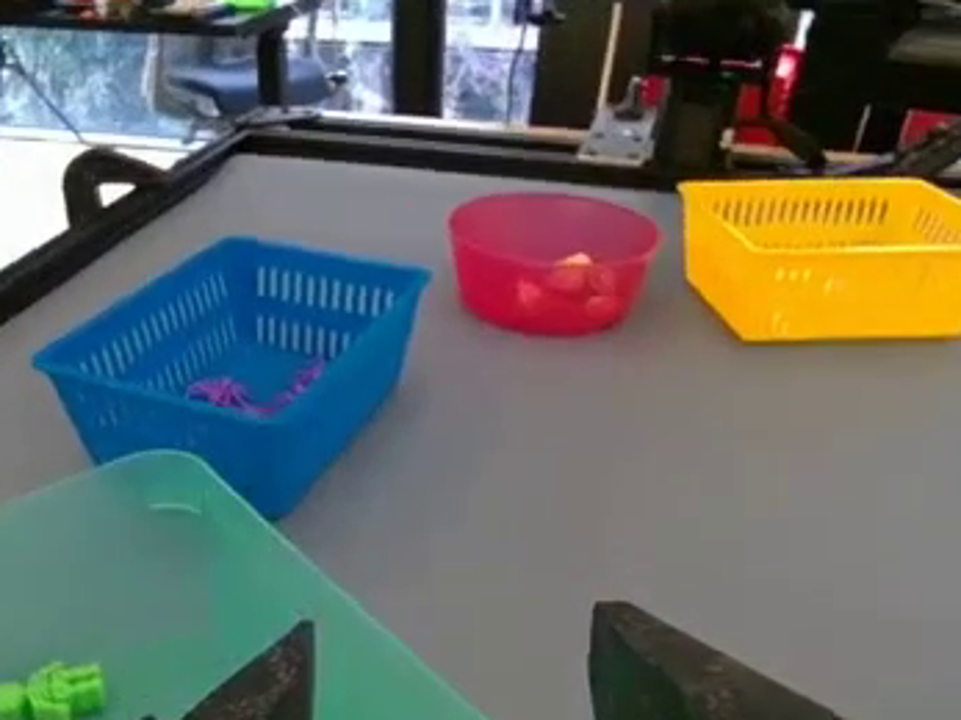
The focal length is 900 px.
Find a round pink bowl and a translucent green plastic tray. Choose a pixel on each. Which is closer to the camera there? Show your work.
Round pink bowl: pixel (499, 278), depth ≈ 47.4 cm
Translucent green plastic tray: pixel (200, 486), depth ≈ 27.0 cm
Compare the depths: 27.0 < 47.4
Closer to the camera: translucent green plastic tray
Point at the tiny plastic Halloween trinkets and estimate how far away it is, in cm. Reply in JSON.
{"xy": [40, 699], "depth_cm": 26.4}
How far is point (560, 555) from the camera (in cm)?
33.6
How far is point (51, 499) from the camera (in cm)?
26.4
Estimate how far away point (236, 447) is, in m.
0.323
